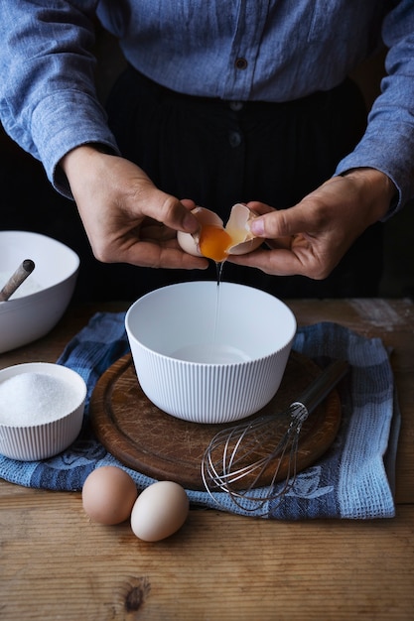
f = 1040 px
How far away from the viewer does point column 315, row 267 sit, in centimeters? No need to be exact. 121 cm
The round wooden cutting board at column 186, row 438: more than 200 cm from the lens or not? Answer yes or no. no
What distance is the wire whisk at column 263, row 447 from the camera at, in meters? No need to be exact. 1.13 m
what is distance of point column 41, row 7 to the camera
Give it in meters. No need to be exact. 1.25 m
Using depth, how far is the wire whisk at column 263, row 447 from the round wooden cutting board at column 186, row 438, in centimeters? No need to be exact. 9 cm
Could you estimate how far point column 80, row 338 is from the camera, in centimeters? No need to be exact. 134 cm
